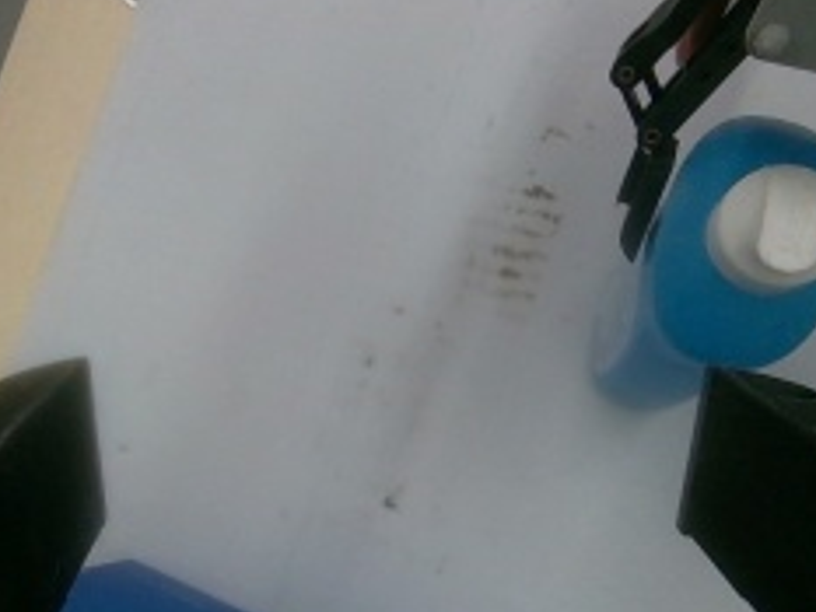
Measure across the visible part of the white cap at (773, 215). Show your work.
Real span ≈ 3.1 cm
Endpoints: (754, 177), (805, 280)
Span in the image = √((805 − 754)² + (280 − 177)²) = 115 px
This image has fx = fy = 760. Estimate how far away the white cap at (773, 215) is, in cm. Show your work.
Depth = focal length × real span ÷ span in the image = 760 × 3.1 ÷ 115 = 20.5 cm
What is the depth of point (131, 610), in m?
0.351
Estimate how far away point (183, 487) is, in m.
0.430
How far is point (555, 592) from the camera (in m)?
0.382
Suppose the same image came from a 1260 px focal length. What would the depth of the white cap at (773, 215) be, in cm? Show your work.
Depth = focal length × real span ÷ span in the image = 1260 × 3.1 ÷ 115 = 34.0 cm
